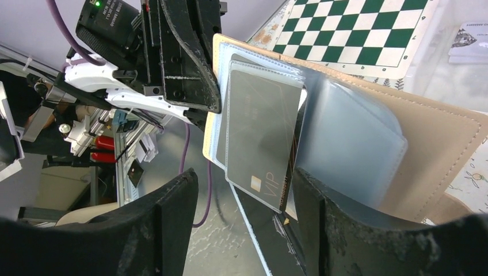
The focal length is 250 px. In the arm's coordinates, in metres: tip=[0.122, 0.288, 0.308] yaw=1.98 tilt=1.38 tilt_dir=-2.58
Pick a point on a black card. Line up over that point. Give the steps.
Black card: pixel (263, 99)
Where the gripper would land: (264, 179)
Offset right in the image ≈ 0.023 m
Offset up in the image ≈ 0.037 m
Image right, in the arm's axes = (cos(yaw), sin(yaw)) = (cos(1.98), sin(1.98)) = (-0.398, 0.917)
Image up, in the arm's axes = (-sin(yaw), cos(yaw)) = (-0.917, -0.398)
Move = offset right * image right + offset up * image up = 0.023 * (-0.398, 0.917) + 0.037 * (-0.917, -0.398) = (-0.043, 0.006) m
Goal = tip + move = (0.122, 0.288) + (-0.043, 0.006) = (0.079, 0.294) m
Distance to move = sqrt((-0.043)^2 + 0.006^2) = 0.043 m
Lined up already (within 0.02 m)? 0.043 >= 0.02, so no
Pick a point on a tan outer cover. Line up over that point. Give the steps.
Tan outer cover: pixel (444, 129)
Where the gripper would land: (264, 179)
Offset right in the image ≈ 0.098 m
Offset up in the image ≈ 0.001 m
Image right, in the arm's axes = (cos(yaw), sin(yaw)) = (cos(1.98), sin(1.98)) = (-0.398, 0.917)
Image up, in the arm's axes = (-sin(yaw), cos(yaw)) = (-0.917, -0.398)
Move = offset right * image right + offset up * image up = 0.098 * (-0.398, 0.917) + 0.001 * (-0.917, -0.398) = (-0.040, 0.089) m
Goal = tip + move = (0.122, 0.288) + (-0.040, 0.089) = (0.082, 0.377) m
Distance to move = sqrt((-0.040)^2 + 0.089^2) = 0.098 m
Lined up already (within 0.02 m)? 0.098 >= 0.02, so no
